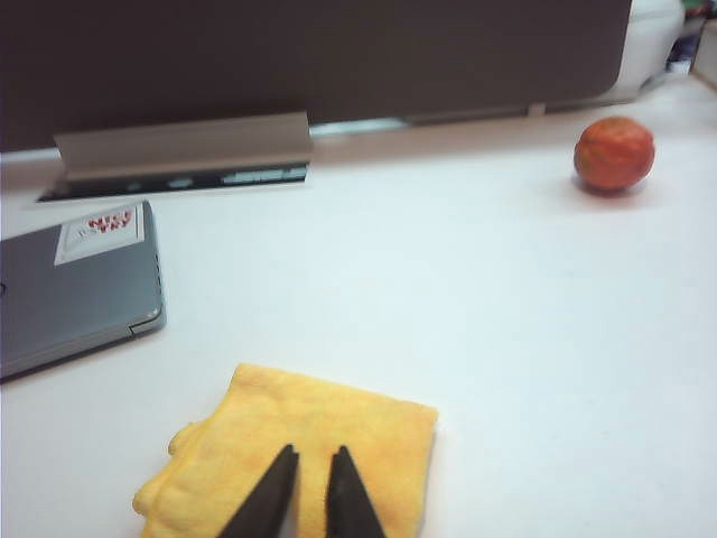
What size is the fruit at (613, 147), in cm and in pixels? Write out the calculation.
True size ≈ 7.2 cm
Endpoints: (613, 117), (613, 188)
Apparent size = 188 − 117 = 71 px
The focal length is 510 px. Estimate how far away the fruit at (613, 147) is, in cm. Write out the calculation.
Distance from the camera = focal length × true size ÷ apparent size = 510 × 7.2 ÷ 71 = 51.7 cm
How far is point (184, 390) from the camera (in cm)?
40.1
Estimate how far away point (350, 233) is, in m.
0.547
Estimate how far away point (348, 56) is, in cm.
66.9
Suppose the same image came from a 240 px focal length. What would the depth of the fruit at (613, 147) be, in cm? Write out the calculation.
Distance from the camera = focal length × true size ÷ apparent size = 240 × 7.2 ÷ 71 = 24.3 cm
